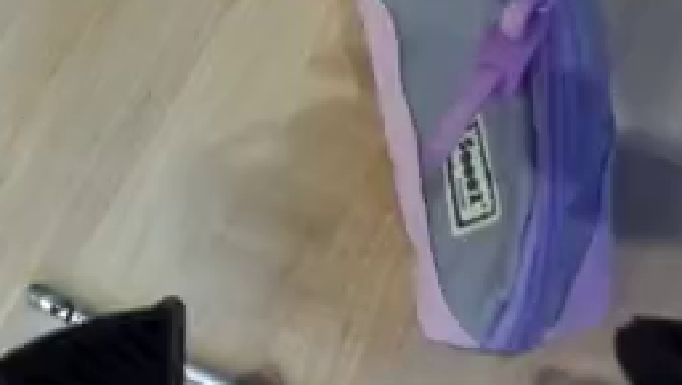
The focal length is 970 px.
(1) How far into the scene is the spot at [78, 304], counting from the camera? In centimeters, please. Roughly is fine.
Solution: Approximately 39 centimeters.
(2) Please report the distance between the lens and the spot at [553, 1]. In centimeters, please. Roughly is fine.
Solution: Approximately 32 centimeters.
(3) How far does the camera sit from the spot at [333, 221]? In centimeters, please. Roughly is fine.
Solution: Approximately 40 centimeters.
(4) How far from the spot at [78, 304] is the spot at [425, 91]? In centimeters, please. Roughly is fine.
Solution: Approximately 17 centimeters.
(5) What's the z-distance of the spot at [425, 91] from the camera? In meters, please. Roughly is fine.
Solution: Approximately 0.35 meters.
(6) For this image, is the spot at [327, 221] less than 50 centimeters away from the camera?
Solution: Yes.
